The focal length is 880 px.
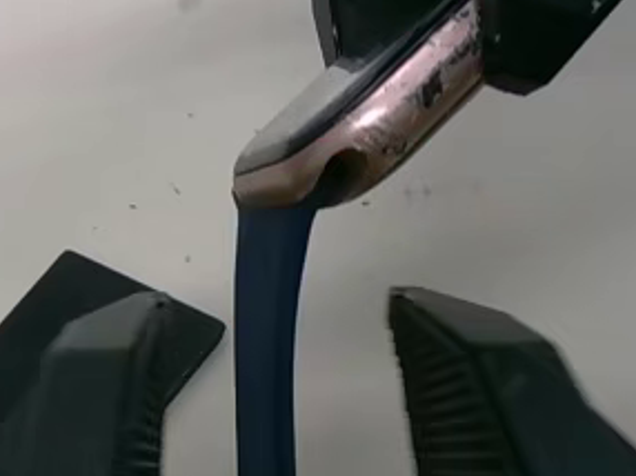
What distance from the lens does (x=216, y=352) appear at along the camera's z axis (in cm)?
19.0

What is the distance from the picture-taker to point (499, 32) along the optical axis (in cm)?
8.2

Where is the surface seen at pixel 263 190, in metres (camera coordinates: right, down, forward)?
(-0.006, -0.005, 0.093)

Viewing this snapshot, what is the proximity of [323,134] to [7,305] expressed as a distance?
16.0 centimetres

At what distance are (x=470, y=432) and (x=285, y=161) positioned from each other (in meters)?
0.032

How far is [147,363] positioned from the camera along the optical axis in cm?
7.9

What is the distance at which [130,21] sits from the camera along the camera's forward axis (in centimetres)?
29.3

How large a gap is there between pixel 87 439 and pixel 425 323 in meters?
0.040

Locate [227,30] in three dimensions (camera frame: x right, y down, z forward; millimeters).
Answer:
(-30, -66, 277)

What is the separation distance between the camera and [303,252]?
9.4 centimetres

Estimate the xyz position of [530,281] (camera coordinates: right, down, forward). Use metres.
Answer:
(0.043, 0.009, 0.186)

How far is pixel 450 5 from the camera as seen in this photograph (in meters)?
0.088

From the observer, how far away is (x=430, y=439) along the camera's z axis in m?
0.091

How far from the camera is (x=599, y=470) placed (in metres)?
0.068

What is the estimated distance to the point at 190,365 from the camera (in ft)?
0.609

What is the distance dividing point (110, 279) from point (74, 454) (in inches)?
5.97

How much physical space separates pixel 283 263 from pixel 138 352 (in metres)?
0.021
